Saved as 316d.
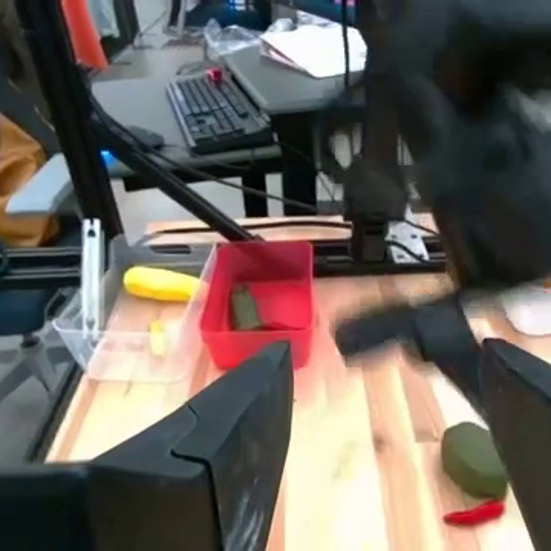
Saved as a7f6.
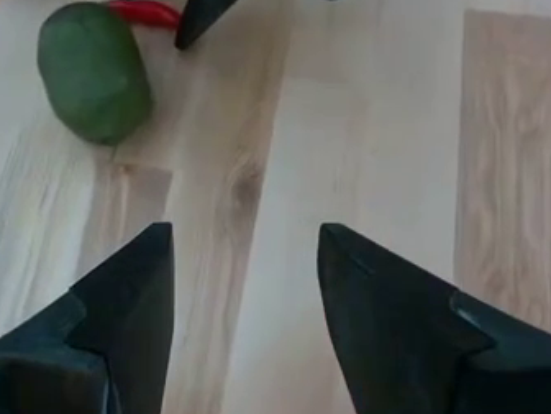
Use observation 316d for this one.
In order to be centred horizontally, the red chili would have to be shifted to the left.
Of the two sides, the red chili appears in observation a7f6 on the left.
